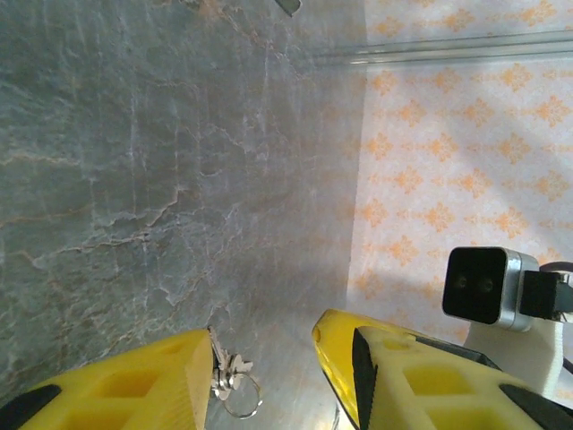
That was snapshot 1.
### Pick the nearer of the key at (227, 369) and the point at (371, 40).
The key at (227, 369)

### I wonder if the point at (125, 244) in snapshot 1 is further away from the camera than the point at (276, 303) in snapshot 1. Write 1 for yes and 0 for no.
0

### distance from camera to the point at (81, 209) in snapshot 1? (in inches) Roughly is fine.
About 3 in

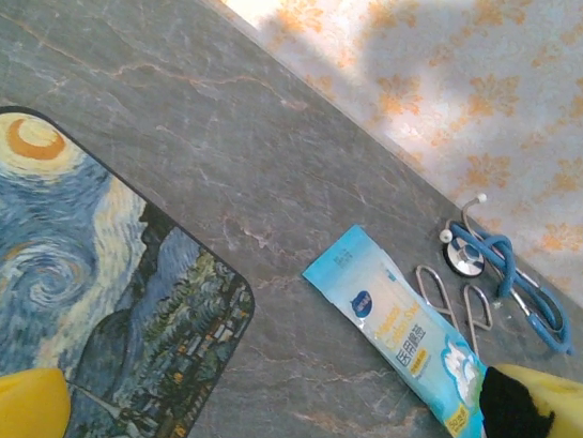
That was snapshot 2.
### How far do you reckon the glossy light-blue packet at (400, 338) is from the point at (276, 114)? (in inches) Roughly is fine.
About 9 in

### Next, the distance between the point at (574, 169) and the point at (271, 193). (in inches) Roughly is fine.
About 15 in

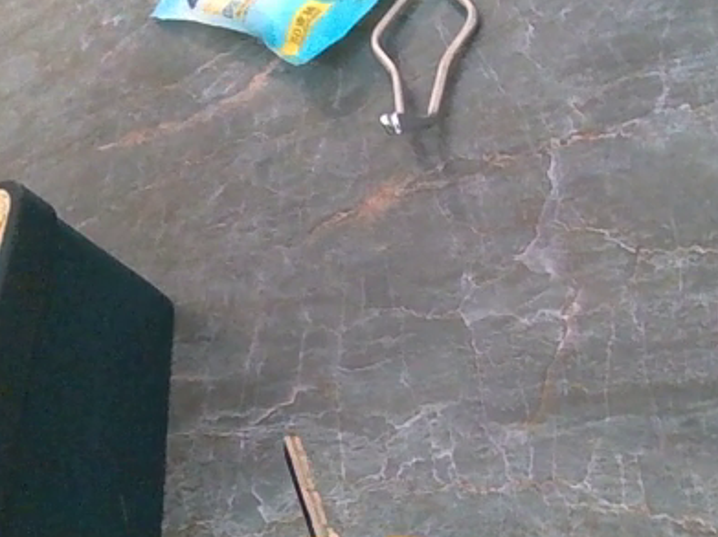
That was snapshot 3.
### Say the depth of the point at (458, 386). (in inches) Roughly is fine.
About 8 in

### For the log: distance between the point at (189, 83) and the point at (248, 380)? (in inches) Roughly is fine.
About 7 in

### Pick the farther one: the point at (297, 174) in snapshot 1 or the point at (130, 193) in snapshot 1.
The point at (297, 174) in snapshot 1

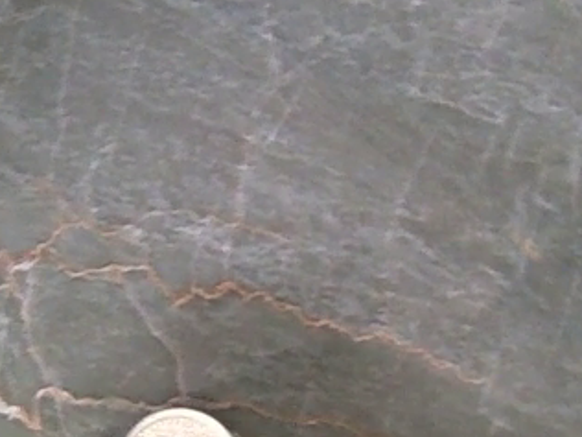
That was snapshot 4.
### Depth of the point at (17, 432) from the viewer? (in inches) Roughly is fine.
About 4 in

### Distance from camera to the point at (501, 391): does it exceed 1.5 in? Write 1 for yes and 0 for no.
1

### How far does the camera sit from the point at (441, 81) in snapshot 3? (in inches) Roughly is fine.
About 10 in

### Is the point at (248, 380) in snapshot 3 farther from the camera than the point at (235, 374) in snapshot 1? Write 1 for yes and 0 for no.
1

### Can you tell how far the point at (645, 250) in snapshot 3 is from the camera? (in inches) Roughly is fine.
About 8 in

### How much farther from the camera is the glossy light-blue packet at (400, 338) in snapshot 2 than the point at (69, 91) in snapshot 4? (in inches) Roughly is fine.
8 in

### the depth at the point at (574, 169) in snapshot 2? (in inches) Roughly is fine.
About 19 in

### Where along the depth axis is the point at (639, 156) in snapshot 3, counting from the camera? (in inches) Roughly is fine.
About 8 in

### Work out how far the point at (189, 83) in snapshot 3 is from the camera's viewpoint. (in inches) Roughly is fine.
About 14 in

